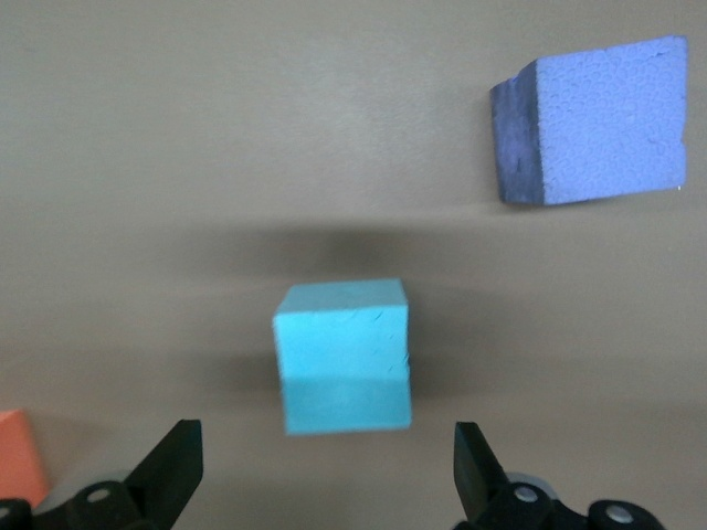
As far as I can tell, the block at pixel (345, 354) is 19.4 cm from the camera.
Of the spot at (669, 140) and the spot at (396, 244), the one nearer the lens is the spot at (669, 140).
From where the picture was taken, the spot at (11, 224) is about 23.9 cm away.
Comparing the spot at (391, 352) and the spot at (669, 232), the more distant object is the spot at (669, 232).
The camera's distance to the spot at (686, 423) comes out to 26.2 cm.
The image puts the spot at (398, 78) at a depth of 22.3 cm.
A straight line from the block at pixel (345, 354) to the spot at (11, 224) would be 20.5 cm long.
